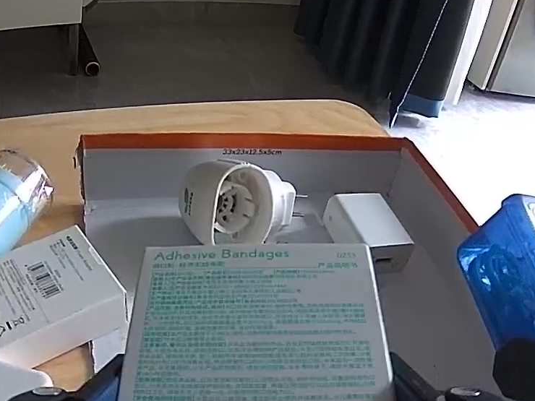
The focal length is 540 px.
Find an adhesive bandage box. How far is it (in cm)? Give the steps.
Position in the image: (259, 356)
Endpoints: (119, 387), (392, 383)
Span in the image = sqrt((392 - 119)^2 + (387 - 383)^2) = 273 px
Real span ≈ 6.5 cm
Depth = focal length * real span / span in the image = 540 * 6.5 / 273 = 12.9 cm
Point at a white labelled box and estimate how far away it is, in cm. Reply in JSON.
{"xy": [39, 298], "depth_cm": 24.6}
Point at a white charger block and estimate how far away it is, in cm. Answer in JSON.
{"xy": [367, 226], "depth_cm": 32.7}
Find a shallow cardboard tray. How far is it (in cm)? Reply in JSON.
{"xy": [432, 183], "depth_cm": 35.5}
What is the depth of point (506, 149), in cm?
142.1
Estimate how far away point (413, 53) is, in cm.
119.9
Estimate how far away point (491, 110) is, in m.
1.601
